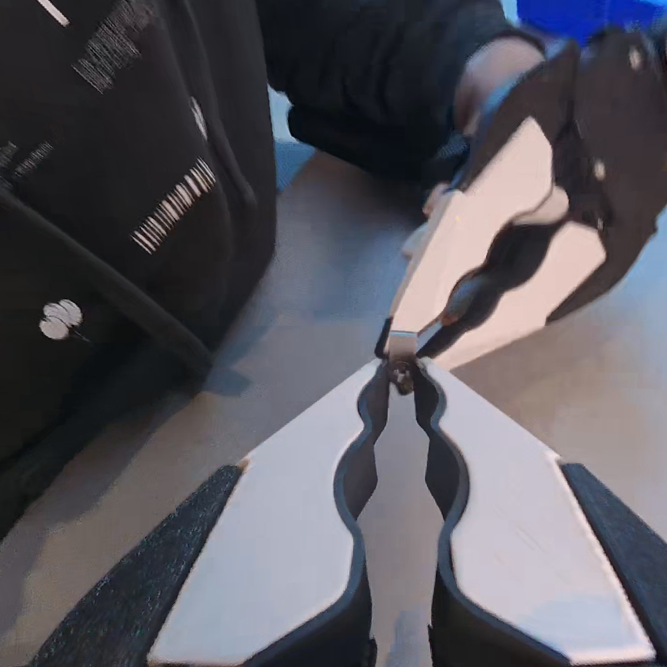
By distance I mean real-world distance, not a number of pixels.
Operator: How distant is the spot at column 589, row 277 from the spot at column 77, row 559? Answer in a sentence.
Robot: A straight line from the spot at column 77, row 559 to the spot at column 589, row 277 would be 25.0 cm long.
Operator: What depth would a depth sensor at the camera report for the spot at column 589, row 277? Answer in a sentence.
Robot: The range from the camera to the spot at column 589, row 277 is 20.6 cm.
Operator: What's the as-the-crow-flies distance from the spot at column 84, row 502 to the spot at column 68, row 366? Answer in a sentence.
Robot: As the crow flies, the spot at column 84, row 502 to the spot at column 68, row 366 is 6.4 cm.
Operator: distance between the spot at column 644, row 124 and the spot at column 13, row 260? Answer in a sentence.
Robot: The direct distance between the spot at column 644, row 124 and the spot at column 13, row 260 works out to 24.8 cm.
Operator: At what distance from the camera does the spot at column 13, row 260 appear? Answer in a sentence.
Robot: As far as I can tell, the spot at column 13, row 260 is 21.5 cm from the camera.
